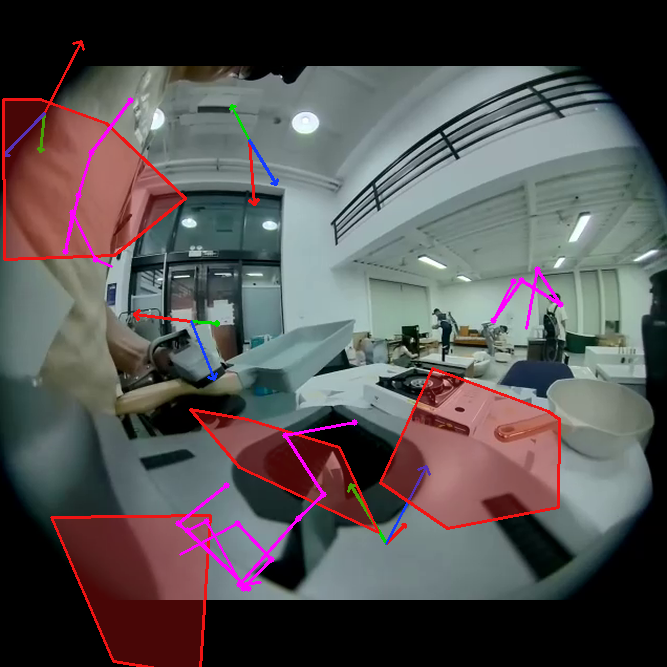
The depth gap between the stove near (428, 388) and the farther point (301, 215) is 2.89 metres.
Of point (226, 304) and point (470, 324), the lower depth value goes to point (226, 304).
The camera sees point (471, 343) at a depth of 4.76 metres.
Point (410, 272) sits 4.94 metres from the camera.
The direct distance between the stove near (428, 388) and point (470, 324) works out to 6.73 metres.
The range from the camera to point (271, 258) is 3.22 metres.
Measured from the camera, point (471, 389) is 0.33 metres away.
